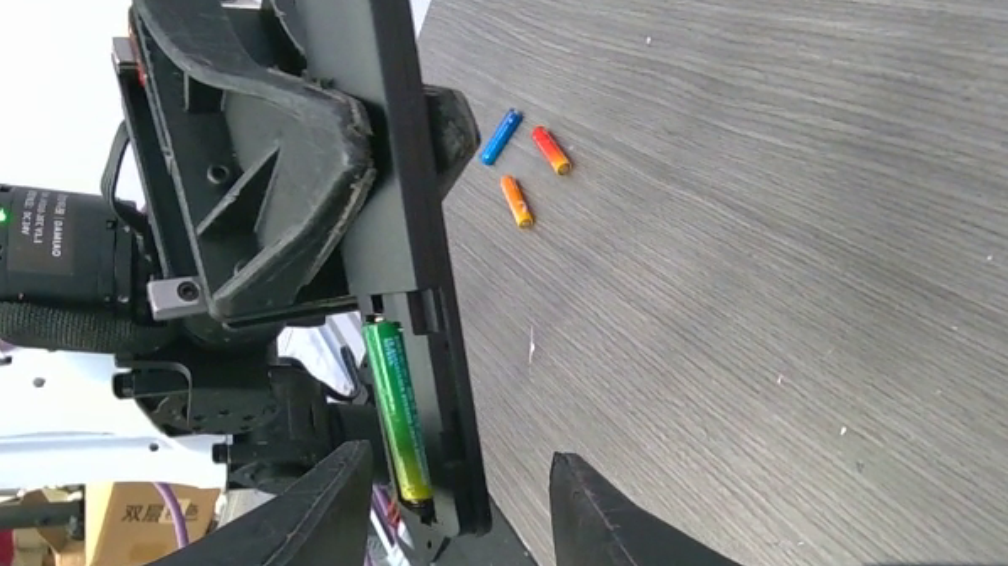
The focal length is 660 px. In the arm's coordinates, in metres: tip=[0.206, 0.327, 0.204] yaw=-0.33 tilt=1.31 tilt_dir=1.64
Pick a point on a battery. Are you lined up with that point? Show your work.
Battery: at (385, 342)
Spot straight below the gripper: (458, 459)
Offset right in the picture ≈ -0.003 m
Offset up in the picture ≈ 0.024 m
Picture right, in the arm's axes = (cos(yaw), sin(yaw)) = (cos(-0.33), sin(-0.33)) = (0.946, -0.324)
Picture up, in the arm's axes = (-sin(yaw), cos(yaw)) = (0.324, 0.946)
Move = offset right × picture right + offset up × picture up = -0.003 × (0.946, -0.324) + 0.024 × (0.324, 0.946) = (0.005, 0.024) m
Goal = tip + move = (0.206, 0.327) + (0.005, 0.024) = (0.211, 0.351) m
Distance to move = √(0.005² + 0.024²) = 0.025 m
Lined up (within 0.02 m)? 0.025 ≥ 0.02, so no
